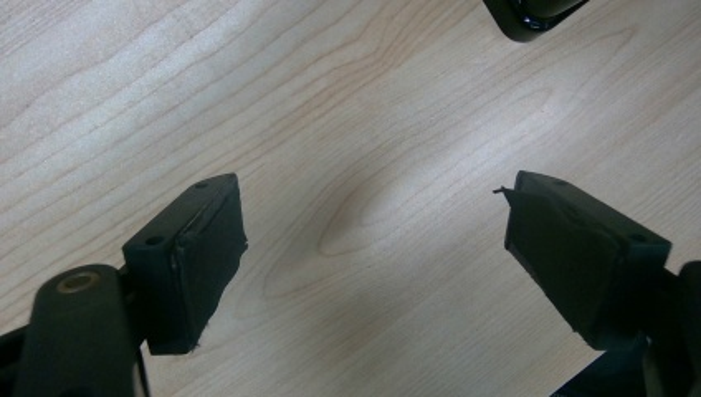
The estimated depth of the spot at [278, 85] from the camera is 14.5 cm.
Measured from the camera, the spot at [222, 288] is 8.8 cm away.
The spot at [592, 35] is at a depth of 16.0 cm.
